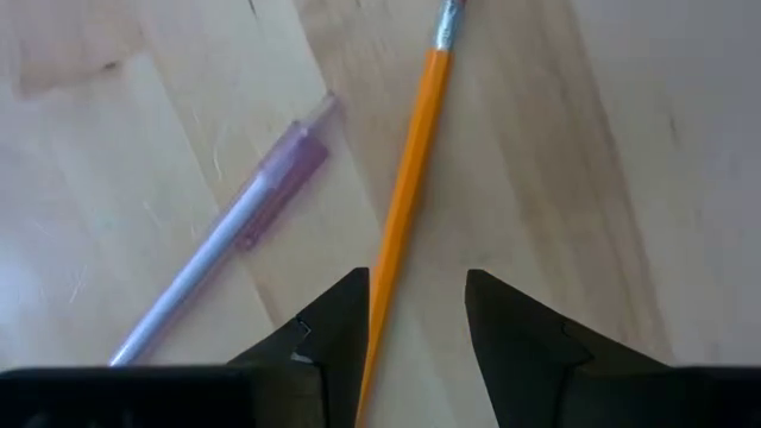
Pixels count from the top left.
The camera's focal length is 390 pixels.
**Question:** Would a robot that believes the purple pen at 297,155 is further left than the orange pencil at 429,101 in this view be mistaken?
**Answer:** no

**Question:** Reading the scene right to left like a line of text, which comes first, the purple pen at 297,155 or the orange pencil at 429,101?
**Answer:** the orange pencil

